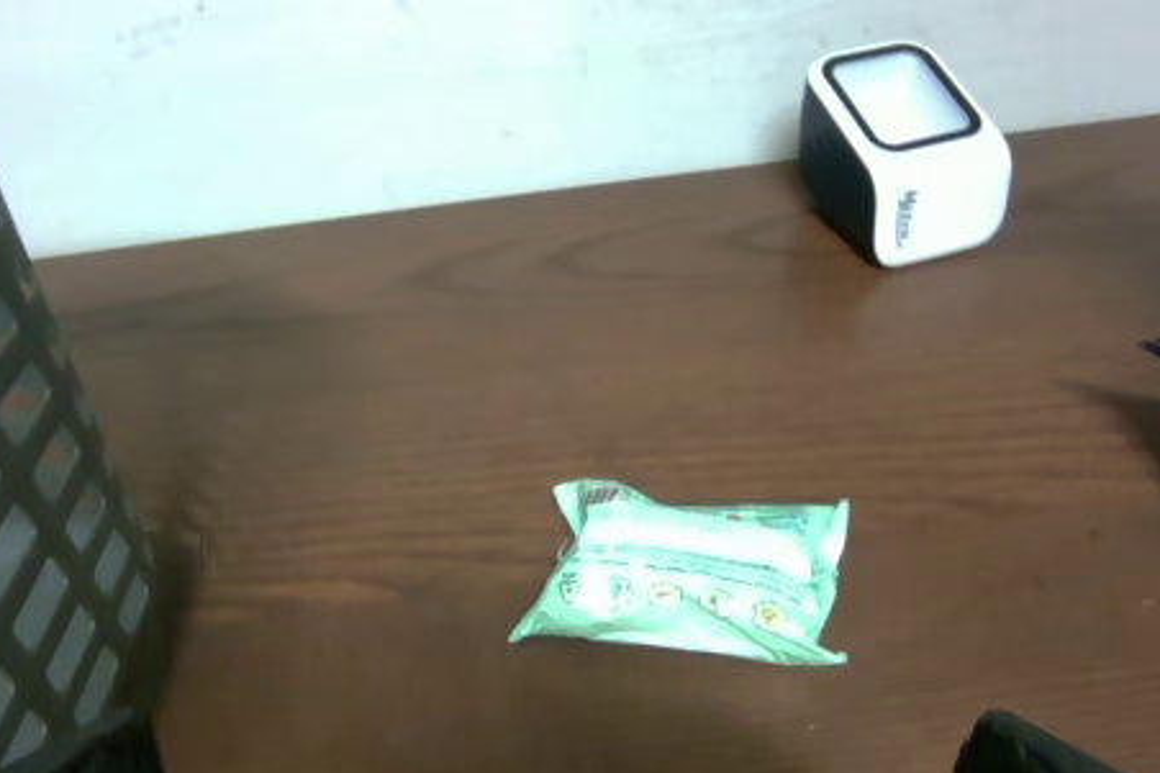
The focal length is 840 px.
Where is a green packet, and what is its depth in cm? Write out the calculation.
Location: (696, 579)
Edges: (559, 560), (835, 584)
Span in pixels = √((835 - 559)² + (584 - 560)²) = 277 px
True span ≈ 10.9 cm
Distance from the camera = focal length · true span / span in pixels = 840 · 10.9 / 277 = 33.1 cm
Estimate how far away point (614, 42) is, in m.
0.537
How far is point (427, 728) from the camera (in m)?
0.305
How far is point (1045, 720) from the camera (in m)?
0.286
